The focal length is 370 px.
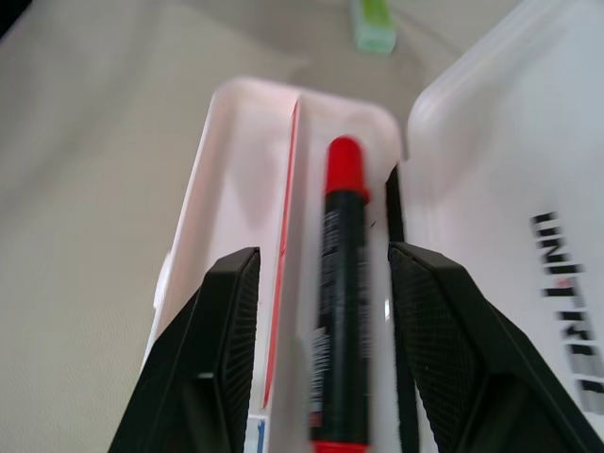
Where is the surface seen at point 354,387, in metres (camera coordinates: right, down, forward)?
(0.019, 0.053, 0.121)

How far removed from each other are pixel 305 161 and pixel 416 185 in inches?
2.01

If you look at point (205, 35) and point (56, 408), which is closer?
point (56, 408)

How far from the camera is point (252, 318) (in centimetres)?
8.7

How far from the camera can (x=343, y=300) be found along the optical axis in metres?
0.13

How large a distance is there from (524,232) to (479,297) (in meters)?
0.05

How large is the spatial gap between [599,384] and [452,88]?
11.5 cm

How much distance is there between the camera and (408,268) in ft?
0.32

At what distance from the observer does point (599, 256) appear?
0.293ft

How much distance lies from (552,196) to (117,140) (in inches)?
7.00

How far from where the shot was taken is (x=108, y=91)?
0.627 ft

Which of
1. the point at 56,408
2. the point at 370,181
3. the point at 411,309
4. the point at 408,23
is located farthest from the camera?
the point at 408,23

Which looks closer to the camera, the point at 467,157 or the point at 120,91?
the point at 467,157

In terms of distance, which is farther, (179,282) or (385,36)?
(385,36)

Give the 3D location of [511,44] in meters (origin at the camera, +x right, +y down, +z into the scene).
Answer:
(0.075, -0.063, 0.128)

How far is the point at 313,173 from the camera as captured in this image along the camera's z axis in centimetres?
17.3

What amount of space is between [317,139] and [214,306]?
0.418ft

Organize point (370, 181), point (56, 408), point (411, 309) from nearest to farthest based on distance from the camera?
point (411, 309), point (56, 408), point (370, 181)

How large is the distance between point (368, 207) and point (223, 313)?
115mm

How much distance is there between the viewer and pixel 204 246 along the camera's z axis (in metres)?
0.15

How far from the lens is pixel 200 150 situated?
0.518 feet

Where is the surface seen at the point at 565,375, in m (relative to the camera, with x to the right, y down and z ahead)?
(0.065, 0.036, 0.089)

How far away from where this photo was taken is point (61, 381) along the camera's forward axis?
0.431ft
